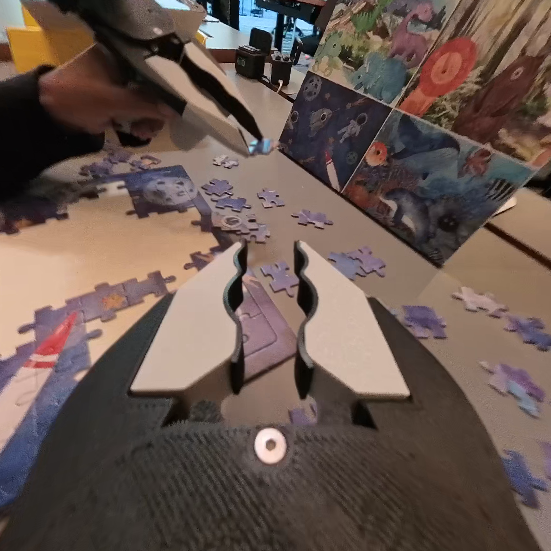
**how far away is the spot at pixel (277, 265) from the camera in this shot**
0.258 metres.

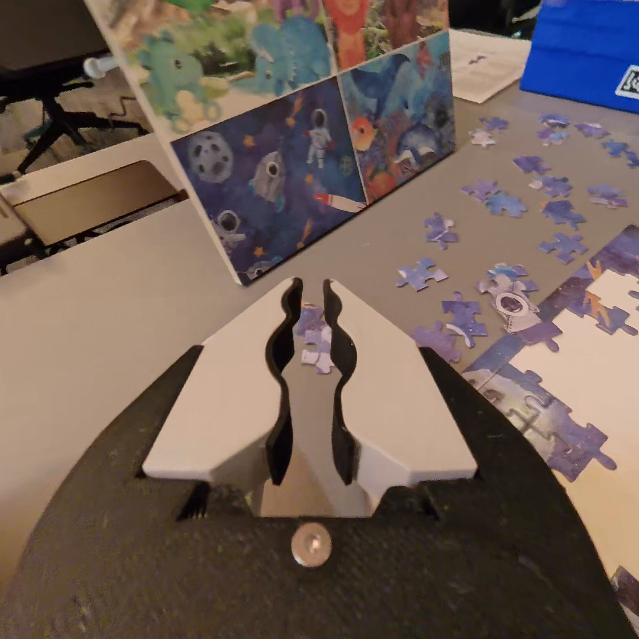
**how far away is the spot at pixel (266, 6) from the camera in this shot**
0.220 metres.

